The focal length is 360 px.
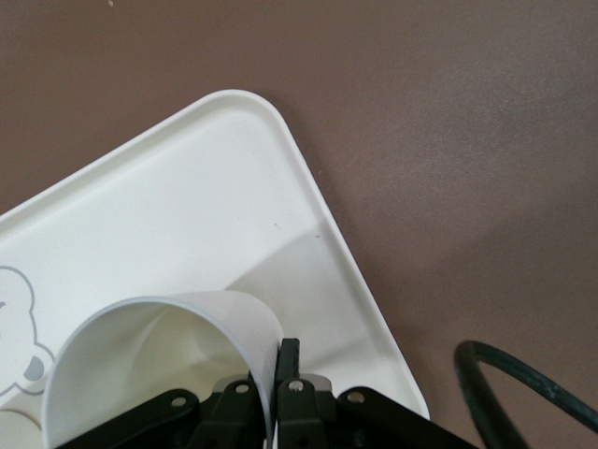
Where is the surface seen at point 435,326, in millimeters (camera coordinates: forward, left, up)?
(190, -71, -53)

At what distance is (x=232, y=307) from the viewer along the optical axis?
0.495 feet

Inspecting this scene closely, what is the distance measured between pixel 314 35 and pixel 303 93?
3.3 cm

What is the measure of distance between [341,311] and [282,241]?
1.94 inches

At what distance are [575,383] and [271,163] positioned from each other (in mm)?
192

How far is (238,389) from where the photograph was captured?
0.117m

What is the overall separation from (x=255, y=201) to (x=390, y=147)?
0.079 m

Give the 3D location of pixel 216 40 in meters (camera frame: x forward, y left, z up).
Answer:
(0.208, 0.049, 0.107)

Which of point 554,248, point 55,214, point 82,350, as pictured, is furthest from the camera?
point 55,214

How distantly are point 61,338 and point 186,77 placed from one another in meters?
0.174

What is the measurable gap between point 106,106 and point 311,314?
0.570ft

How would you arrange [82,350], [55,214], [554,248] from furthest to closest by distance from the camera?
[55,214] > [554,248] > [82,350]

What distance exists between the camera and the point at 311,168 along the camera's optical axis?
20.0cm

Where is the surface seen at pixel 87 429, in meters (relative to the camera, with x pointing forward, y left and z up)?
(0.129, 0.077, -0.073)

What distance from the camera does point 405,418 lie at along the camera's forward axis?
0.099 metres

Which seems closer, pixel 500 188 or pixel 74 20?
pixel 500 188

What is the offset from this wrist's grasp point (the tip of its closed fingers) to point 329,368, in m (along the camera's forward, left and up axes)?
(0.030, -0.026, -0.017)

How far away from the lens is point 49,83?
0.727 feet

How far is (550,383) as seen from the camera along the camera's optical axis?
0.181 metres

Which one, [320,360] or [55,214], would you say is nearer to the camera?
[320,360]

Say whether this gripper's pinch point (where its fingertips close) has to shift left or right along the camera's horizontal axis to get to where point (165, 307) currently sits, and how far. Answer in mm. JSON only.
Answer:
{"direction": "left", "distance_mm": 54}

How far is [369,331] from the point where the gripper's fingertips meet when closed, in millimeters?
55

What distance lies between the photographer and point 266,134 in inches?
7.83

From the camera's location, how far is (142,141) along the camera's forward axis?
0.202m

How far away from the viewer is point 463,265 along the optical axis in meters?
0.188

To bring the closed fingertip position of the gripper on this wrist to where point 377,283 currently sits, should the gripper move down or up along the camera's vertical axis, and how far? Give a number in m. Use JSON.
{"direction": "up", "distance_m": 0.029}
